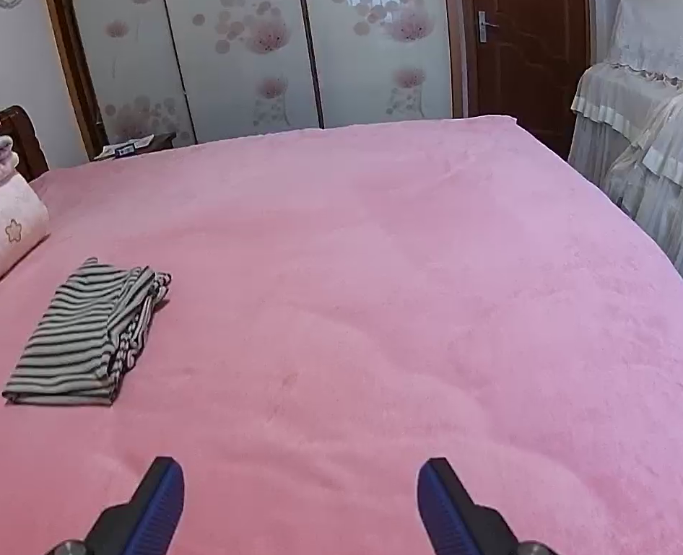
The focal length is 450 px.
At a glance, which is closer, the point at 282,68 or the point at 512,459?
the point at 512,459

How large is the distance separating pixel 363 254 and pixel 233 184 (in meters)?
0.593

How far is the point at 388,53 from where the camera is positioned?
201.0 centimetres

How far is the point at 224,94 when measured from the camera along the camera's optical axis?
7.021ft

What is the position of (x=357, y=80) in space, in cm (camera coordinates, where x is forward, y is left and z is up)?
(209.4, -9.7, 100.9)

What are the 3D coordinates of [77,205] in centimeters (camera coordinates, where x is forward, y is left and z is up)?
(126.7, 85.9, 27.1)

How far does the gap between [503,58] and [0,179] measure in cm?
276.7

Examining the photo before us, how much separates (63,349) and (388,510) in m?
0.505

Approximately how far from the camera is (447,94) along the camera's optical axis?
2.111 metres

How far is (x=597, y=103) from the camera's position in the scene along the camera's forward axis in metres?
1.575

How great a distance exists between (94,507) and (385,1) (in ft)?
7.368

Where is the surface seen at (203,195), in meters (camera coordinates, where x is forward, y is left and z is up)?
(1.141, 0.364, 0.230)

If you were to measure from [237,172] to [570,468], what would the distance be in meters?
1.180

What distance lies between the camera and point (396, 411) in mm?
453

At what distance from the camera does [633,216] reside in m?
1.298

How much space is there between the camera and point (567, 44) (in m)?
2.386

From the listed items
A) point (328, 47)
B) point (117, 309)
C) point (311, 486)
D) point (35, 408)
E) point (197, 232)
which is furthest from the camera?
point (328, 47)

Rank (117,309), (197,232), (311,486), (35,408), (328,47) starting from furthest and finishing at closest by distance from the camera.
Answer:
1. (328,47)
2. (197,232)
3. (117,309)
4. (35,408)
5. (311,486)

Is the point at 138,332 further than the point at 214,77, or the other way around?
the point at 214,77

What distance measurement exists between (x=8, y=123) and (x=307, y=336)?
1809 mm

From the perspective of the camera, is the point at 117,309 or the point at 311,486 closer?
the point at 311,486

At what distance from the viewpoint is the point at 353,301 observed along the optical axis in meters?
0.636

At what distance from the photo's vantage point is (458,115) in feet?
7.101
